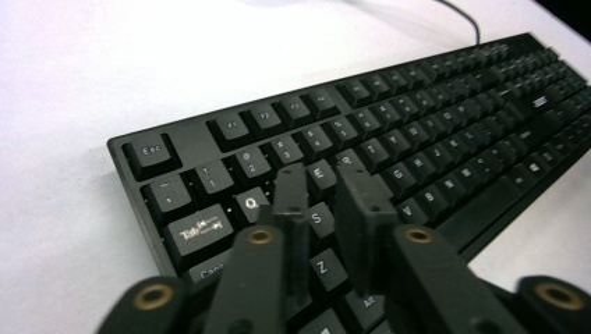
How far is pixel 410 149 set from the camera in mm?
178

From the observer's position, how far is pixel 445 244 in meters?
0.065

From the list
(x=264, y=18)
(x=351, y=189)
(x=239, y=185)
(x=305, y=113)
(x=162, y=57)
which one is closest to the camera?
(x=351, y=189)

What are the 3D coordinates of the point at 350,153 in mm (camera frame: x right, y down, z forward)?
(29, -7, 159)

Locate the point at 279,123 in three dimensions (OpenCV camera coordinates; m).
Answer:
(-0.008, -0.022, 0.154)

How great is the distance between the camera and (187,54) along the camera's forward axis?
0.638 ft

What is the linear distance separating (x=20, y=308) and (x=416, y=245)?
0.435 ft

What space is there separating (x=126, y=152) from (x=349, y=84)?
0.129 meters

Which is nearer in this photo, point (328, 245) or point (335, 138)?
point (328, 245)

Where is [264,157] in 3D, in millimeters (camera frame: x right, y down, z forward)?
(-15, -4, 142)

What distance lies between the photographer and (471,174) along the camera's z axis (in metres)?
0.181

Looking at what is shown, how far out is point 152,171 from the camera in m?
0.126

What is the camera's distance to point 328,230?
132mm

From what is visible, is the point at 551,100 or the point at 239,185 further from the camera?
the point at 551,100

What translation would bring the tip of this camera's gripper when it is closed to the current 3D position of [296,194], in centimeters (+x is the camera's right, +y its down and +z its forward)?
(-0.9, 0.0, -2.7)

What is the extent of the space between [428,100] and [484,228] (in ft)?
0.292

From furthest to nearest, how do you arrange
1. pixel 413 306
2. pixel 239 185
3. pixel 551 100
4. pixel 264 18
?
pixel 551 100 → pixel 264 18 → pixel 239 185 → pixel 413 306

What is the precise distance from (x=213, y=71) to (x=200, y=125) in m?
0.064

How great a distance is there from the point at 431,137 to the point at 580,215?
0.142 meters

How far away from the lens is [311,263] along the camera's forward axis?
0.407ft

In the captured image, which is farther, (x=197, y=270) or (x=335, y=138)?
(x=335, y=138)

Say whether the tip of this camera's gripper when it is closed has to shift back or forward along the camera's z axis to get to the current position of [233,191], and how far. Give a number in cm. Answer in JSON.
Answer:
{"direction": "forward", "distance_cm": 1.9}

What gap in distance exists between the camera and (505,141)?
8.25 inches

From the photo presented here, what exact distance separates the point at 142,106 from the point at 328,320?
0.464 feet

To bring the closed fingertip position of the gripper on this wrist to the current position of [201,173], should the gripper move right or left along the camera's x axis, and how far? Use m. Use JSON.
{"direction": "left", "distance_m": 0.050}

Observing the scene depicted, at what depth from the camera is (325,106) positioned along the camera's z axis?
17.1 centimetres

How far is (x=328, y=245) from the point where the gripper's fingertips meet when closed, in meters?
0.035
